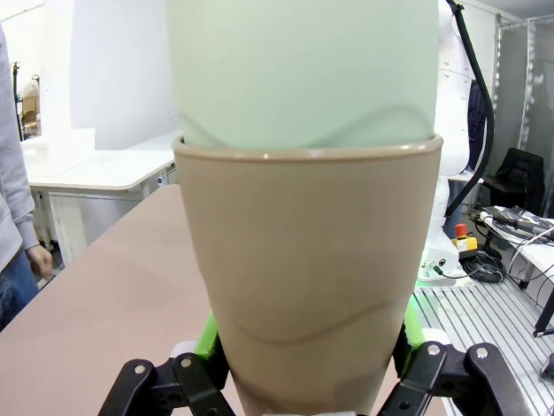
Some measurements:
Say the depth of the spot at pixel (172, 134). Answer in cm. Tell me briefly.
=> Estimated at 294.9 centimeters.
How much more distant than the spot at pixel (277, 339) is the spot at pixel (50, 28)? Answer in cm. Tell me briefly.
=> About 125.6 centimeters.
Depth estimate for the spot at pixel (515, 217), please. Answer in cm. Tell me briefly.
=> Around 92.7 centimeters.
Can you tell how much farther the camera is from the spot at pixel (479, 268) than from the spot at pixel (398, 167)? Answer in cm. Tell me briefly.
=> 75.9 centimeters.
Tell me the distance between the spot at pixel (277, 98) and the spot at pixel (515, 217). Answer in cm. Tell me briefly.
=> I'd say 121.7 centimeters.
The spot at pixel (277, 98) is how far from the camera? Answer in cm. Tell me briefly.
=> About 6.1 centimeters from the camera.
